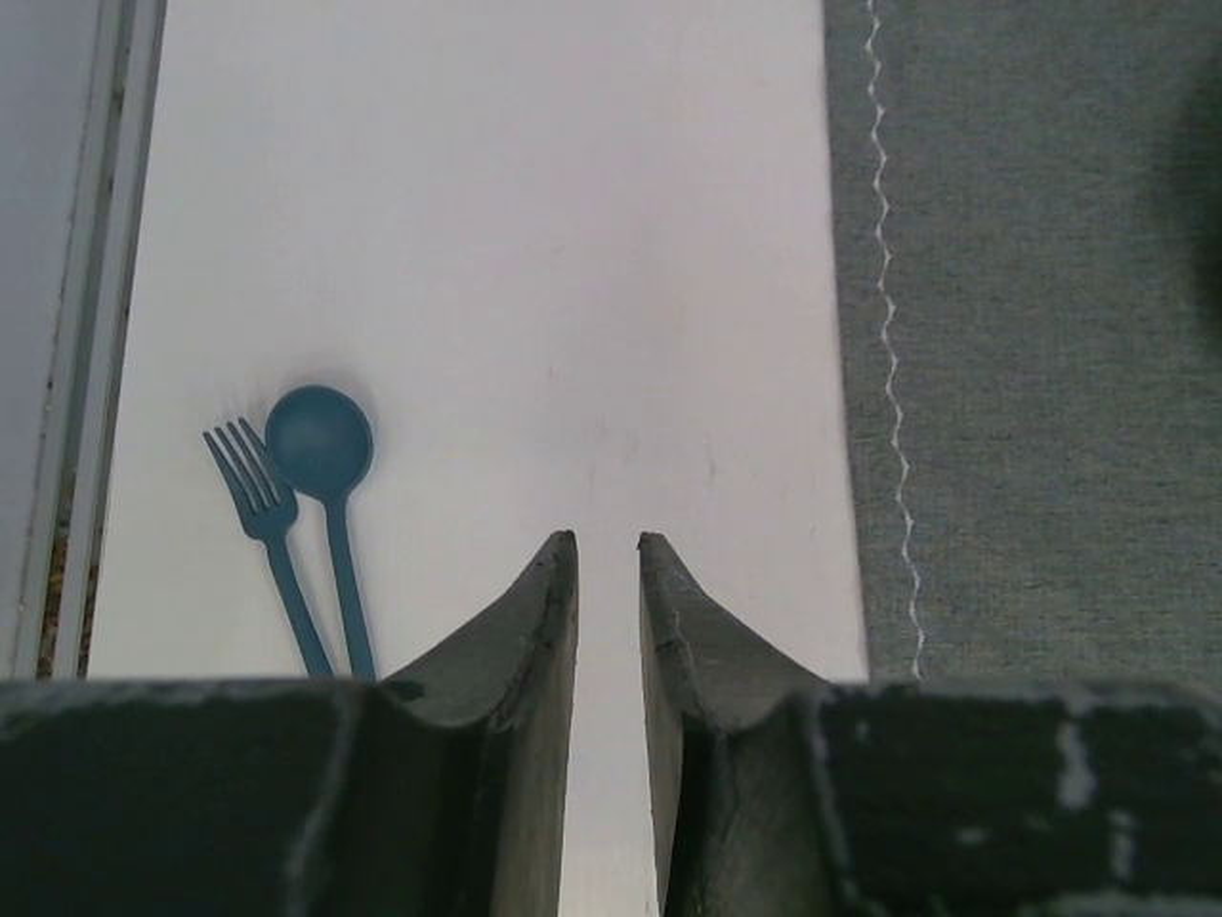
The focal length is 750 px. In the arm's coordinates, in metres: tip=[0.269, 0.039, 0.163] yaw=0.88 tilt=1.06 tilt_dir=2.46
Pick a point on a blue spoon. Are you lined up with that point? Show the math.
Blue spoon: pixel (319, 438)
Going straight down, the gripper lands at: (617, 576)
Offset right in the image ≈ -0.116 m
Offset up in the image ≈ 0.054 m
Image right, in the arm's axes = (cos(yaw), sin(yaw)) = (cos(0.88), sin(0.88)) = (0.637, 0.771)
Image up, in the arm's axes = (-sin(yaw), cos(yaw)) = (-0.771, 0.637)
Move = offset right × image right + offset up × image up = -0.116 × (0.637, 0.771) + 0.054 × (-0.771, 0.637) = (-0.116, -0.055) m
Goal = tip + move = (0.269, 0.039) + (-0.116, -0.055) = (0.153, -0.016) m
Distance to move = √((-0.116)² + (-0.055)²) = 0.128 m
Lined up (within 0.02 m)? 0.128 ≥ 0.02, so no
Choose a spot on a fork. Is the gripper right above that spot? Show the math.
Fork: pixel (264, 501)
Going straight down, the gripper lands at: (617, 576)
Offset right in the image ≈ -0.142 m
Offset up in the image ≈ 0.031 m
Image right, in the arm's axes = (cos(yaw), sin(yaw)) = (cos(0.88), sin(0.88)) = (0.637, 0.771)
Image up, in the arm's axes = (-sin(yaw), cos(yaw)) = (-0.771, 0.637)
Move = offset right × image right + offset up × image up = -0.142 × (0.637, 0.771) + 0.031 × (-0.771, 0.637) = (-0.114, -0.090) m
Goal = tip + move = (0.269, 0.039) + (-0.114, -0.090) = (0.155, -0.051) m
Distance to move = √((-0.114)² + (-0.090)²) = 0.145 m
Lined up (within 0.02 m)? 0.145 ≥ 0.02, so no
